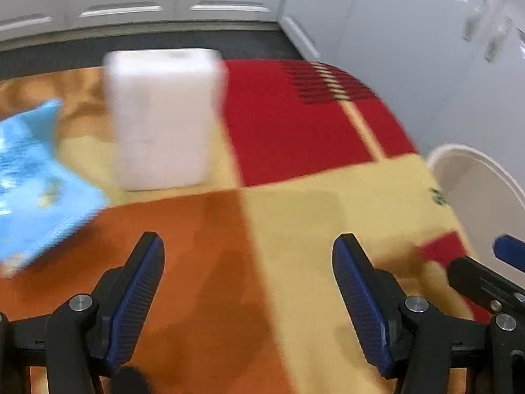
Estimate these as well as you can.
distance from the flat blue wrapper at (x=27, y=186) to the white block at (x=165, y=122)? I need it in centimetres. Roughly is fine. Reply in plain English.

Around 9cm, point to point.

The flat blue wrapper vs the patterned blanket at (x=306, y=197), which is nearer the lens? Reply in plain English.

The flat blue wrapper, I think.

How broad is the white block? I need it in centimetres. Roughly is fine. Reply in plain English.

It's about 6cm across.

